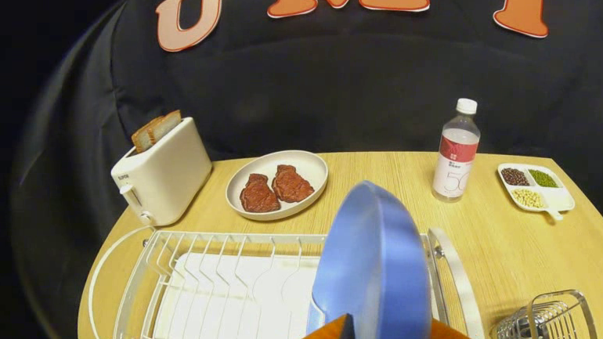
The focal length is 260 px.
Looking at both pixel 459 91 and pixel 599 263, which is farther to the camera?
pixel 459 91

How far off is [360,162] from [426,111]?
214 millimetres

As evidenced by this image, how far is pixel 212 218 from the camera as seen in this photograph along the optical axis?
452mm

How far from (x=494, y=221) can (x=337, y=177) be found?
30.3 centimetres

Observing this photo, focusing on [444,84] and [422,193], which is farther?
[444,84]

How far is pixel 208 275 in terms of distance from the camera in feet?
1.08

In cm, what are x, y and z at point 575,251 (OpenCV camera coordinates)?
(41.7, 12.8, 20.3)

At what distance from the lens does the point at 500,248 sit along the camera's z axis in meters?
0.27

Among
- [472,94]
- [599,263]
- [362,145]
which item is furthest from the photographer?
[362,145]

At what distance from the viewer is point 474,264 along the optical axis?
0.26 metres

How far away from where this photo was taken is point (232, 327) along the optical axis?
250mm

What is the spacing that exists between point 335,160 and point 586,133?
72.4 centimetres

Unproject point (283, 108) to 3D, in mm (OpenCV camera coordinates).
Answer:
(-52, -175, 632)

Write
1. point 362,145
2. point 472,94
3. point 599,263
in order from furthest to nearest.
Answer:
point 362,145, point 472,94, point 599,263

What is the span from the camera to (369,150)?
63.9 centimetres

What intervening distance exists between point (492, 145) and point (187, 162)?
0.72m

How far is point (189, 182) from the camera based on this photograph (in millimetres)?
503

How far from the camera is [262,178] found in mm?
503

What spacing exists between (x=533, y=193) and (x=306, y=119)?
1.769 ft

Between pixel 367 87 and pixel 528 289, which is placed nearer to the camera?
pixel 528 289

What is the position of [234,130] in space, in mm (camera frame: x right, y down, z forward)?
(-194, -130, 707)

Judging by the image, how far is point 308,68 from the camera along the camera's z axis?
21.97 inches

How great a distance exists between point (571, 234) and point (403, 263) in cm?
43.1
